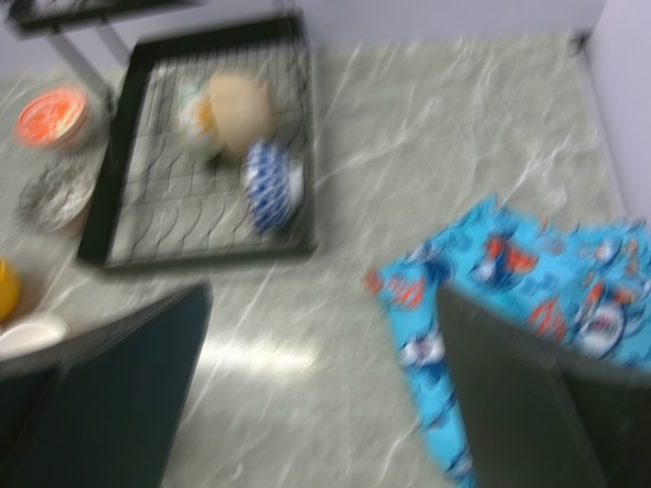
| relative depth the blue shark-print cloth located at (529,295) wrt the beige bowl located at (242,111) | -9.9 centimeters |
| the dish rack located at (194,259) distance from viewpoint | 46.9 centimeters |
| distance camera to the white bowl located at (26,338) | 47.5 centimeters |
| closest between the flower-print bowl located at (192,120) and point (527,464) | Point (527,464) |
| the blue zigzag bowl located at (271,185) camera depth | 43.9 centimeters |
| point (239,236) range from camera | 53.5 centimeters |
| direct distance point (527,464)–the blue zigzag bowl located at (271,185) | 39.0 centimeters |
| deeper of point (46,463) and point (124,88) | Point (124,88) |
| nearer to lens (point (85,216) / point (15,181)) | Point (85,216) |
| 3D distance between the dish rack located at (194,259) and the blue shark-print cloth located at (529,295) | 36.7 centimeters |
